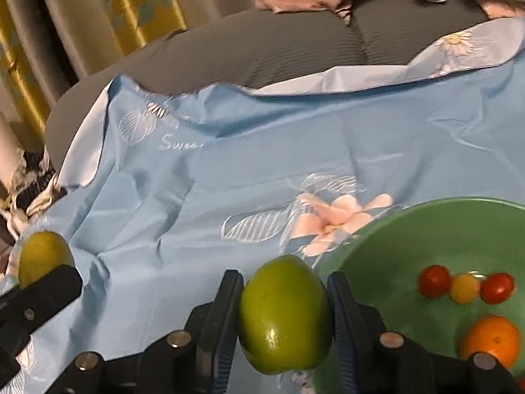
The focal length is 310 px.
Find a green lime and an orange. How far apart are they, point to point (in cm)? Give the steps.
Green lime: at (285, 314), depth ≈ 9.5 cm
Orange: at (490, 339), depth ≈ 16.3 cm
Gap in the image plane ≈ 14.7 cm
Depth gap = 16.3 - 9.5 = 6.8 cm
Distance = sqrt(gap in the image plane^2 + depth gap^2) = sqrt(14.7^2 + 6.8^2) = 16.2 cm
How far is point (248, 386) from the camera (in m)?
0.228
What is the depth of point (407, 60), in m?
0.490
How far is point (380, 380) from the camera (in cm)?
6.8
